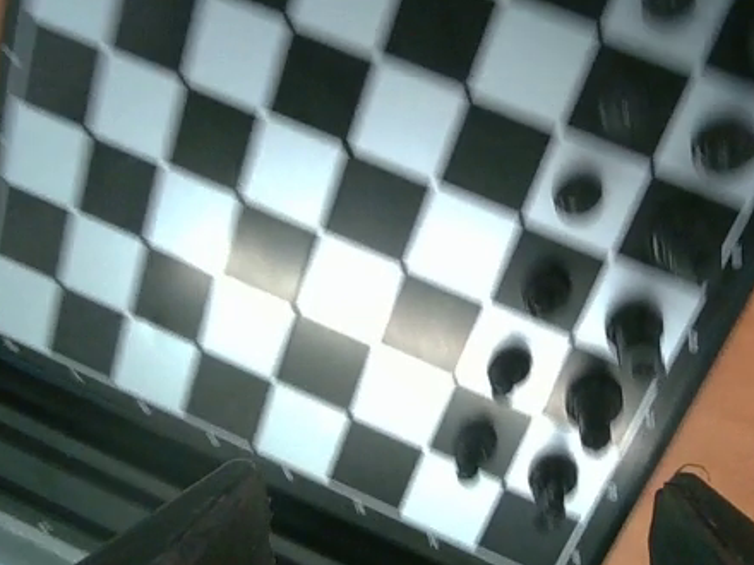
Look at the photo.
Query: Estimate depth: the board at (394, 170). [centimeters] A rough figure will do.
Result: 23 cm
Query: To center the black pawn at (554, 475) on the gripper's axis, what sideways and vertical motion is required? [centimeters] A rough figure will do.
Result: Right: 3 cm, then down: 10 cm
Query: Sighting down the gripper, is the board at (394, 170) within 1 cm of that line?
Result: No
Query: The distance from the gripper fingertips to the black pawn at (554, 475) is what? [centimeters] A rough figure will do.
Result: 15 cm
